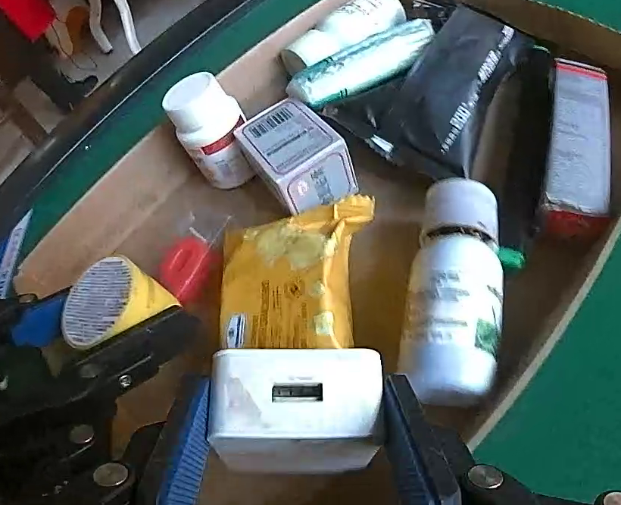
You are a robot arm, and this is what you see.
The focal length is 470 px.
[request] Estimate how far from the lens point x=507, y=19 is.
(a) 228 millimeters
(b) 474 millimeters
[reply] a
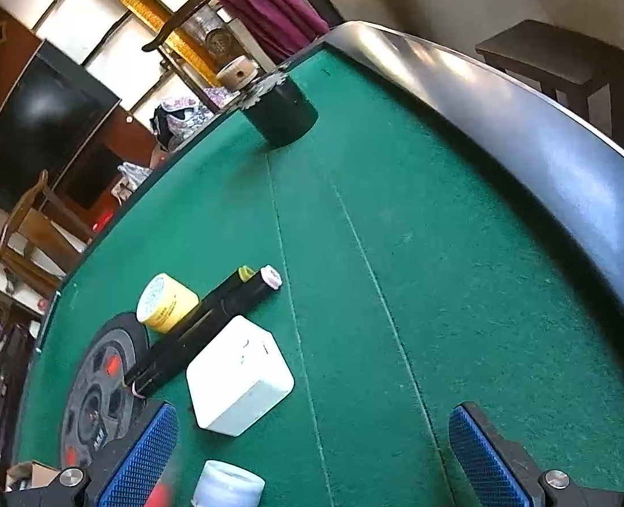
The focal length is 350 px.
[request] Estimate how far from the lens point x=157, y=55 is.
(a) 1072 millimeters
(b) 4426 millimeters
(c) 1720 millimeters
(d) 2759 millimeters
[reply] c
